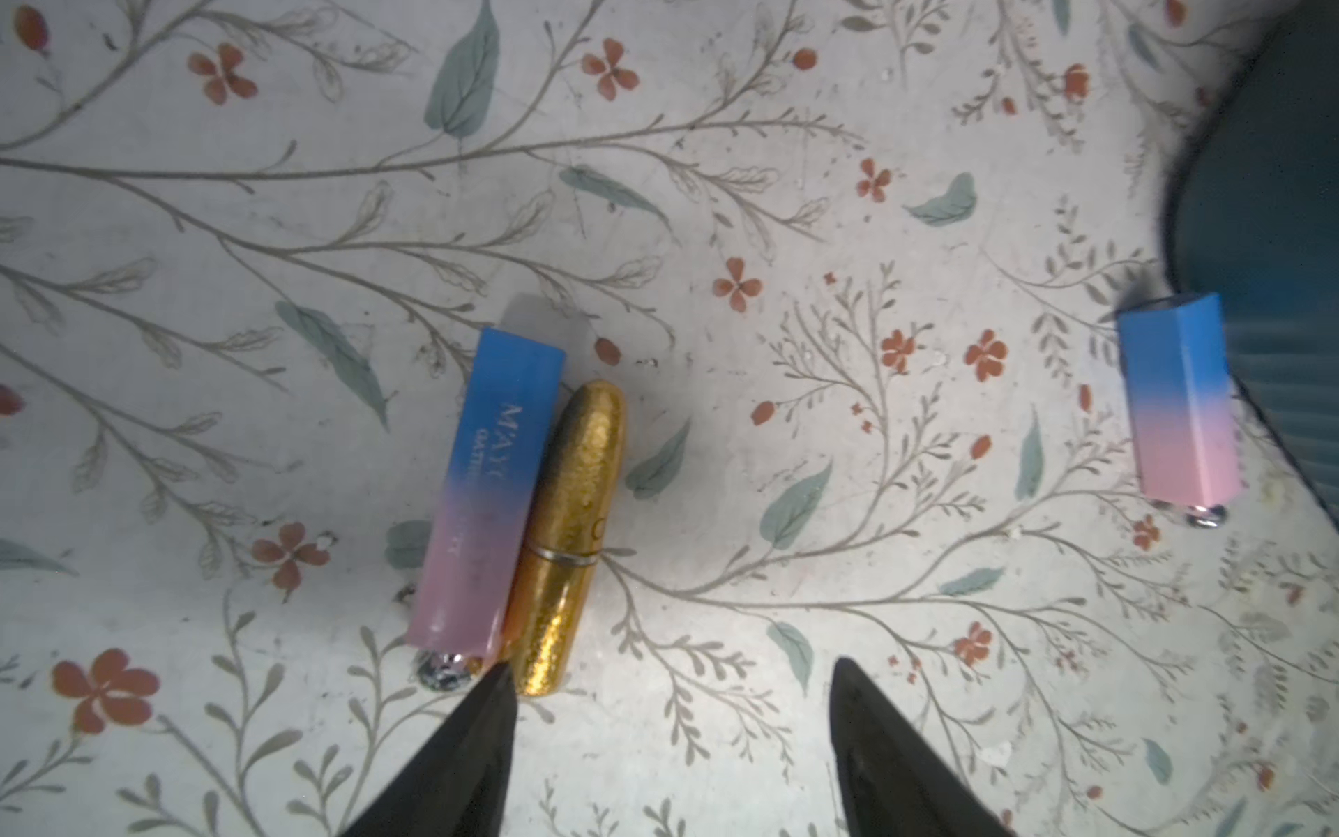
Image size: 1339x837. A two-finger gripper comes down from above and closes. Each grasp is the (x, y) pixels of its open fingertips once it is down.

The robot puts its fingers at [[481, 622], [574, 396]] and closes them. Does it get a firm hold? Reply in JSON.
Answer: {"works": false, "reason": "too_narrow"}

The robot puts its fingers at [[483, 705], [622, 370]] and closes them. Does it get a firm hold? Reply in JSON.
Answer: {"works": true}

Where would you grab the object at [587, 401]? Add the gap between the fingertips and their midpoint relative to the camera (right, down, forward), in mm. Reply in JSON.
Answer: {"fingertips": [[395, 498], [635, 549]], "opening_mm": 61, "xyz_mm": [-38, 26, 122]}

